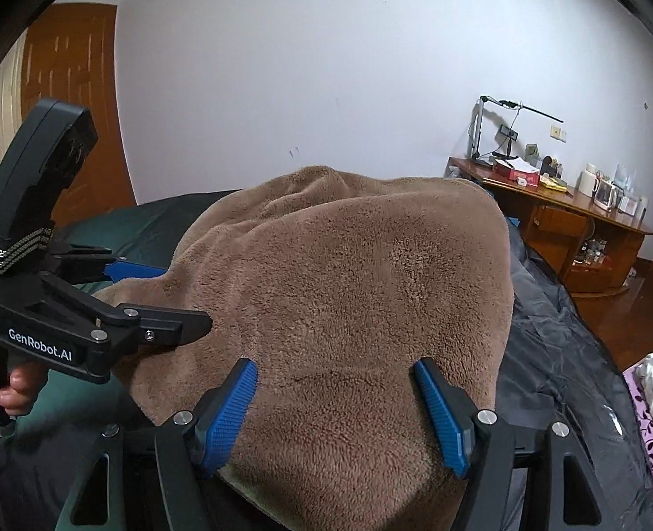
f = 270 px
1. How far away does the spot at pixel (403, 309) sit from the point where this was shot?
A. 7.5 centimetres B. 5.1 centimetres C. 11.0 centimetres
C.
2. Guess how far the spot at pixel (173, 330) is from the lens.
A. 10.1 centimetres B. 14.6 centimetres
A.
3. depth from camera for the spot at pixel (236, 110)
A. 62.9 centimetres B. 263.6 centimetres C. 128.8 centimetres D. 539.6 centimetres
C.
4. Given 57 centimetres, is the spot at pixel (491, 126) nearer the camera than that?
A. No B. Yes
A.
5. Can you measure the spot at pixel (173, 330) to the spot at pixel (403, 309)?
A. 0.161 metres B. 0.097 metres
B.
